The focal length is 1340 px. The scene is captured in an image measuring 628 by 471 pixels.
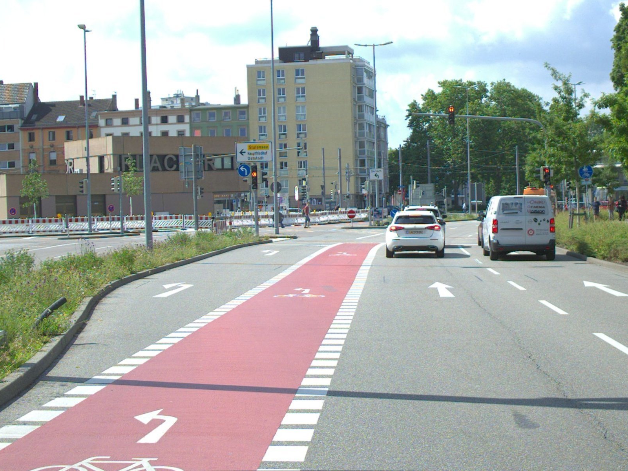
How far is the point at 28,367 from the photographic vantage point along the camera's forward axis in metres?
11.5

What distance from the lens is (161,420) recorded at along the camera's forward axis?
9.60 m

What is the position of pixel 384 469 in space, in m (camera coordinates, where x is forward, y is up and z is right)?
(7.81, -1.35, 0.41)

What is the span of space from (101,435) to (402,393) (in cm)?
296

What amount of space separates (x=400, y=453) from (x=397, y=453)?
2 cm

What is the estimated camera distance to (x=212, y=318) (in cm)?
1846

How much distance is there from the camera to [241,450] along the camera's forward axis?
840 cm

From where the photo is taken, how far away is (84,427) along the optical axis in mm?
9323

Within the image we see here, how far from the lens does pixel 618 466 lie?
7.94 metres

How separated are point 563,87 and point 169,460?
40810 mm

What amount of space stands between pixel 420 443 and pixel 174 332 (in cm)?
820

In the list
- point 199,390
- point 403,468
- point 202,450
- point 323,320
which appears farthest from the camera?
point 323,320

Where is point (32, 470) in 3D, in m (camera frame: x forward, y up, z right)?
(7.69, -1.34, -1.61)

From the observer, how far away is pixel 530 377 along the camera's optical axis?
1215 centimetres

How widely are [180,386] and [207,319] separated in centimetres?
677

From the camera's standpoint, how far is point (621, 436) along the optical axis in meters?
8.90

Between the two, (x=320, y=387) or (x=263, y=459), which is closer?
(x=263, y=459)

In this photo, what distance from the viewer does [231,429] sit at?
30.0 ft

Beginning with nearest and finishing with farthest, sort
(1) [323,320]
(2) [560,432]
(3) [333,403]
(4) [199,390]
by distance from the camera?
(2) [560,432] < (3) [333,403] < (4) [199,390] < (1) [323,320]

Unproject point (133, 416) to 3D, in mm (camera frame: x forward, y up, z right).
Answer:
(9735, -1299, -1307)

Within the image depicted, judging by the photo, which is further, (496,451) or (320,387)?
(320,387)

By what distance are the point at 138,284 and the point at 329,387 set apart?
1553cm

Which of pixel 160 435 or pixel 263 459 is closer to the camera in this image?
pixel 263 459
